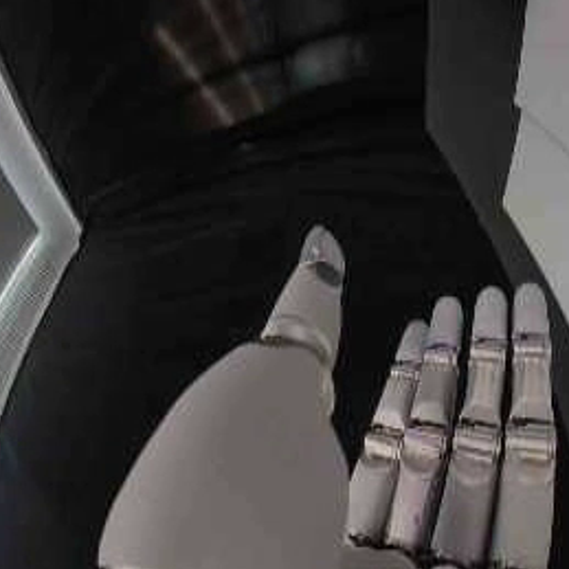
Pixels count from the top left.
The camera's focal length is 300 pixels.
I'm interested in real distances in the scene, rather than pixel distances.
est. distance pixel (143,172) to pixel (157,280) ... 0.64 m
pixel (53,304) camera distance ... 1.57 m
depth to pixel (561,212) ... 0.21 m
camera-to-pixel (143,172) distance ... 1.62 m
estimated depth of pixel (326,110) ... 1.27 m
